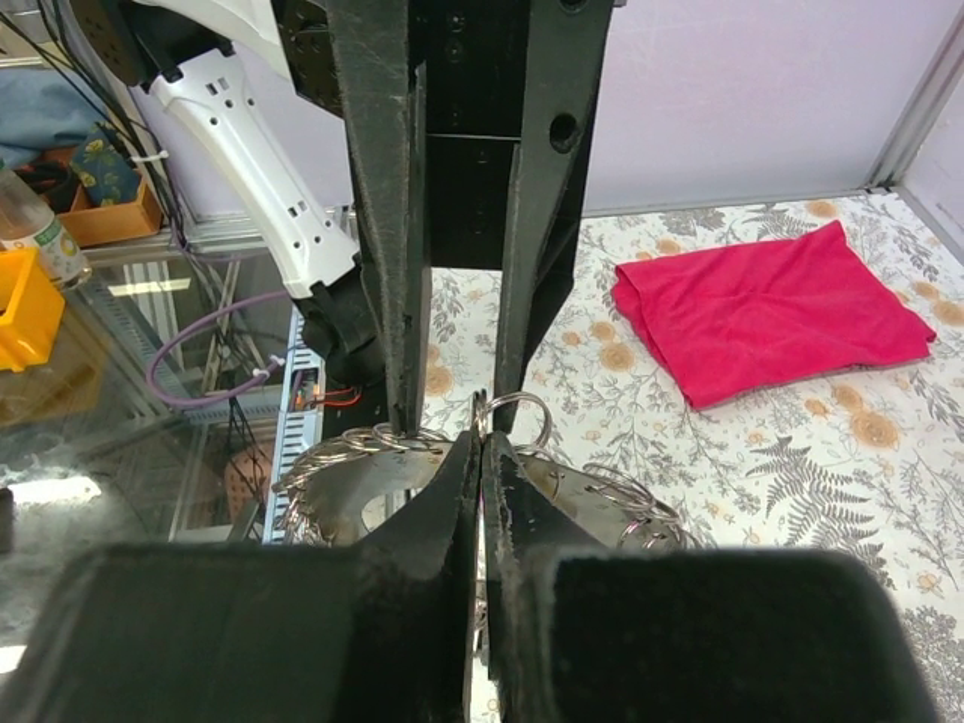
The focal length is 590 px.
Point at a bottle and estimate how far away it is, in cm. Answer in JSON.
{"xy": [27, 222], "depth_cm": 66.1}
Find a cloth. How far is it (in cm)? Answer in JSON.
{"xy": [744, 317], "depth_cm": 66.1}
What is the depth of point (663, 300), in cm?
67.5
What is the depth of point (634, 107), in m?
0.763
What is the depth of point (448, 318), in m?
0.694
